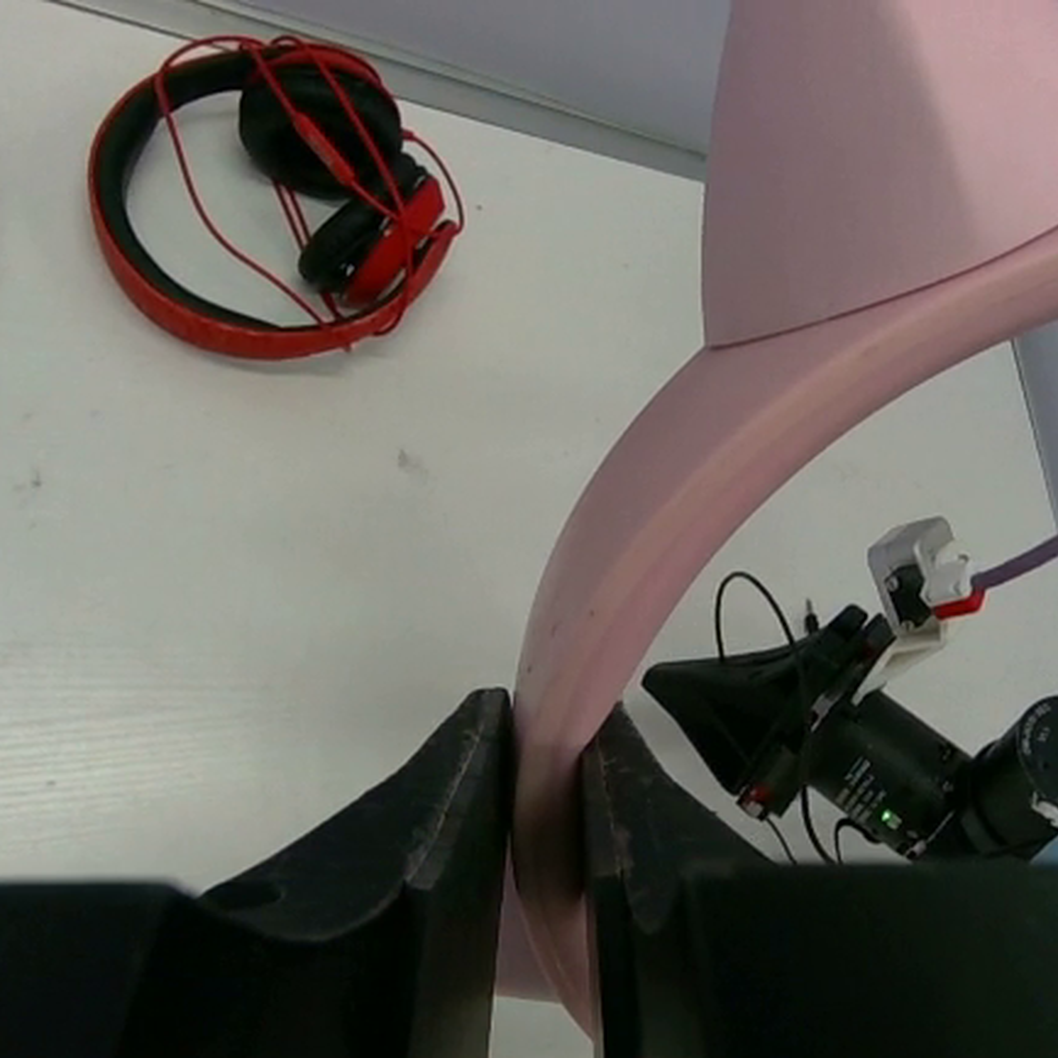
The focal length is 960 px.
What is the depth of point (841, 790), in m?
0.433
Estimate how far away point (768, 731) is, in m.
0.457
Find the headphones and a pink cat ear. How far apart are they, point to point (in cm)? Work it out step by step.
Headphones: pixel (318, 123), depth ≈ 49.8 cm
Pink cat ear: pixel (873, 255), depth ≈ 9.2 cm
Difference in the image plane ≈ 27.5 cm
Depth difference = 49.8 − 9.2 = 40.6 cm
Straight-line distance = √(difference in the image plane² + depth difference²) = √(27.5² + 40.6²) = 49.0 cm
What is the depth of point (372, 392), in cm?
56.2
